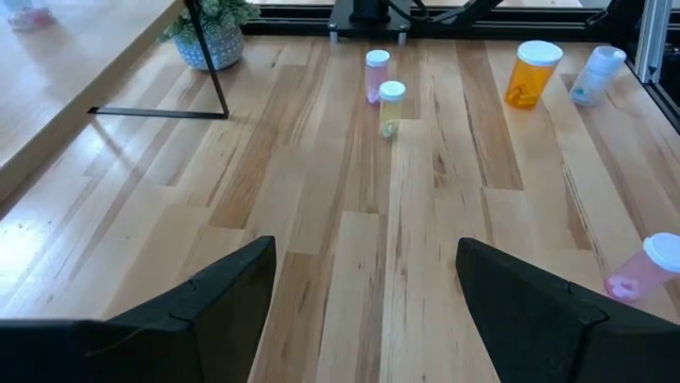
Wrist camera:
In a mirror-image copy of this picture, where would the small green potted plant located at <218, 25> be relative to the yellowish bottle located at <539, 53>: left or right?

right

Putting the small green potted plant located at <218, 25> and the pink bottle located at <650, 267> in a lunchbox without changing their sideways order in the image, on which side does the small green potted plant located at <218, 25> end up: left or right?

left

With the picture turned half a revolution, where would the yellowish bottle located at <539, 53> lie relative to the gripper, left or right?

left

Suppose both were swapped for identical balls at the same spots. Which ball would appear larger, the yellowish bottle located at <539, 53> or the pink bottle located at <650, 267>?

the pink bottle

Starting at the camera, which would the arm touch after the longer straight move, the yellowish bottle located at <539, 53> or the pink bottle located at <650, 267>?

the yellowish bottle

